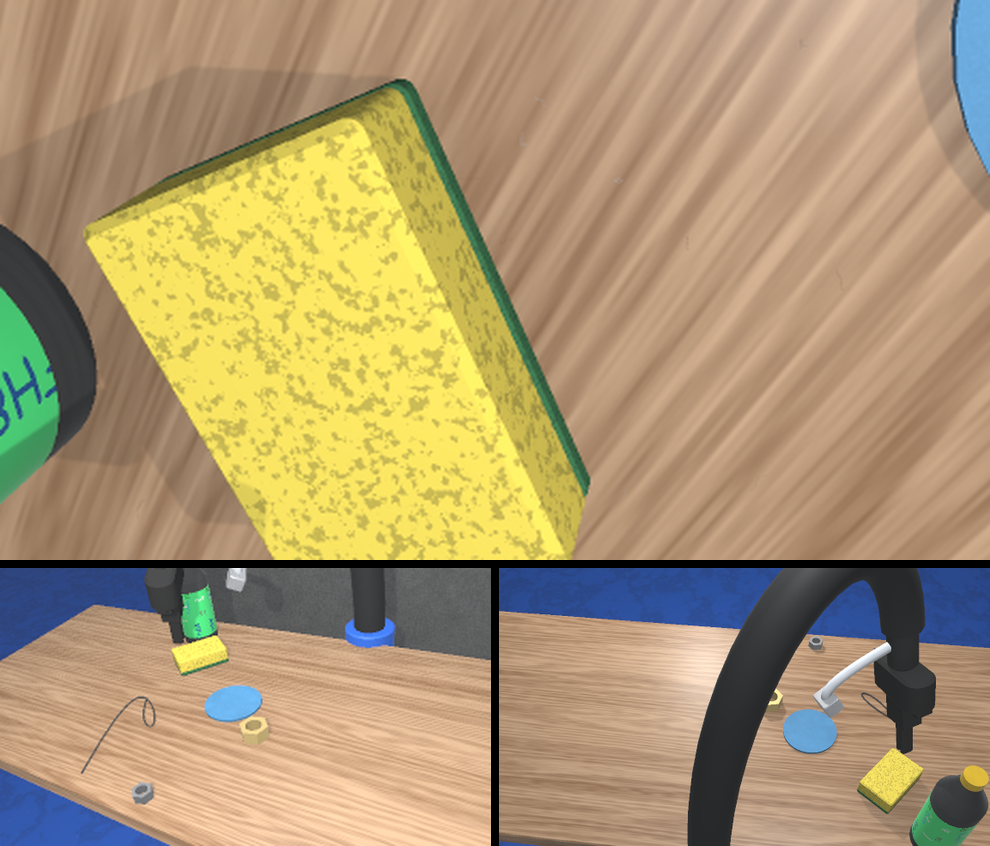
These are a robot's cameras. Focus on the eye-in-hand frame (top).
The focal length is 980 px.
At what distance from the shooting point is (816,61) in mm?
163

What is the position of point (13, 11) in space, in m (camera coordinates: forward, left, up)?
(0.192, 0.096, 0.053)

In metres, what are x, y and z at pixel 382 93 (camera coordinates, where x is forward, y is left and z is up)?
(0.169, 0.020, 0.032)

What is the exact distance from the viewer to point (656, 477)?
7.98 inches

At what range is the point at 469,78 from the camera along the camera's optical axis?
17.7 centimetres

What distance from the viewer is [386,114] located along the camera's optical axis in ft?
0.54

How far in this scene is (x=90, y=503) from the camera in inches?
9.65

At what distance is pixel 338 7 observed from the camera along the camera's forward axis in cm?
17.7

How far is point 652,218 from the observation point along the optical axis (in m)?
0.18

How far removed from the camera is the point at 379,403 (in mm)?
173

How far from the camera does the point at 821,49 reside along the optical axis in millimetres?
162
